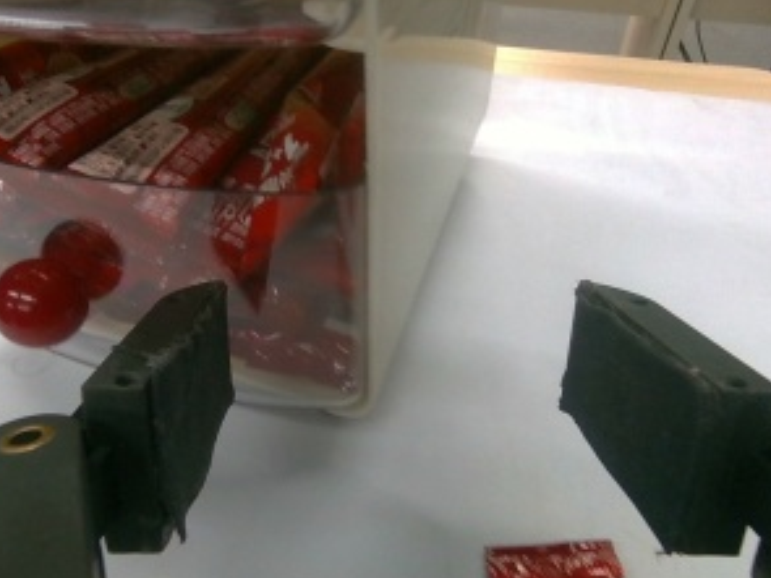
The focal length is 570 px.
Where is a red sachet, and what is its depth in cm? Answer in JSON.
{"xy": [560, 568], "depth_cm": 11.8}
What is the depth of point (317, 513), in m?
0.135
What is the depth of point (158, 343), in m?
0.074
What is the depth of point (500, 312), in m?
0.181
